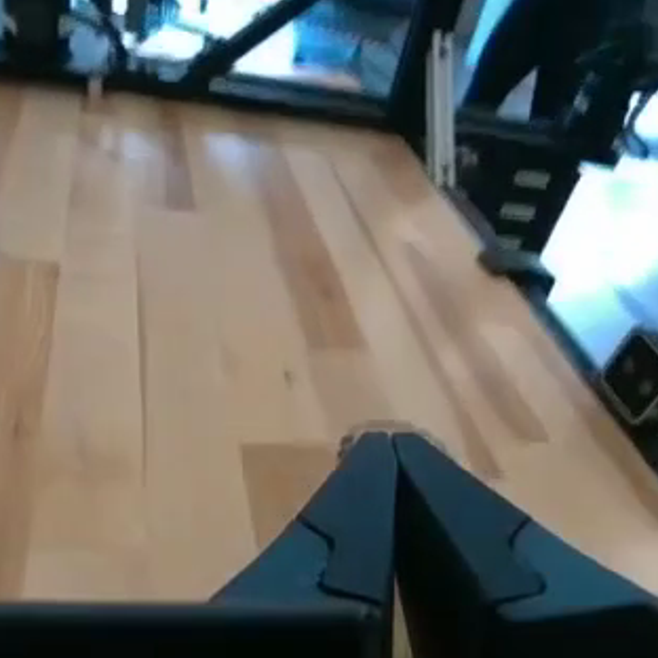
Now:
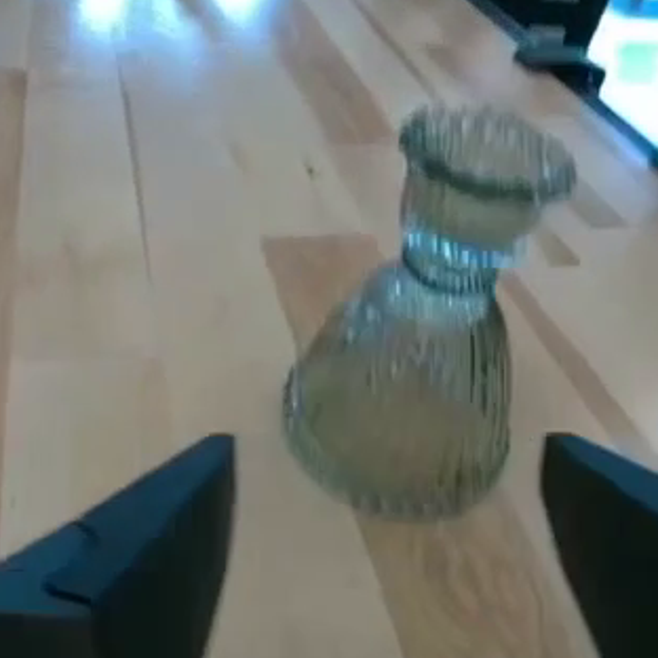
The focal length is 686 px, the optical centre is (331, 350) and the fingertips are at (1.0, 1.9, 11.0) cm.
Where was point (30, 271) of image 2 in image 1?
[49, 470]
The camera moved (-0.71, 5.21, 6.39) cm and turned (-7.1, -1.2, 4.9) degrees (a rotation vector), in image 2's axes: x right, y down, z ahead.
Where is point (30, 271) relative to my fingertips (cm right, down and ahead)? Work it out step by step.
Match in image 1: (49, 470)
Lens distortion: small
Corrected for the turn = (49, 470) rotated by (7.1, 1.2, -4.9) degrees = (77, 406)
Disparity in y = 406 - 271 = 135 px
Pixels from centre = 406 - 350 = 56 px
Depth = (focal length * move down - pixels from centre * move ahead) / disparity = (686 * 5.21 - 56 * 6.39) / 135 = (3574.06 - 357.84) / 135 = 3216.22 / 135 = 23.8 cm
Right of the camera = (x - centre x) * depth / focal length = (30 - 331) * 23.8 / 686 = -10.4 cm
Down from the camera = (y - centre y) * depth / focal length = (271 - 350) * 23.8 / 686 = -2.7 cm
Offset = (right, down, depth) - fingertips = (-10.4, -2.7, 23.8) - (1.0, 1.9, 11.0) = (-11.4, -4.6, 12.8) cm
Would the fingertips close on that exact spot? no
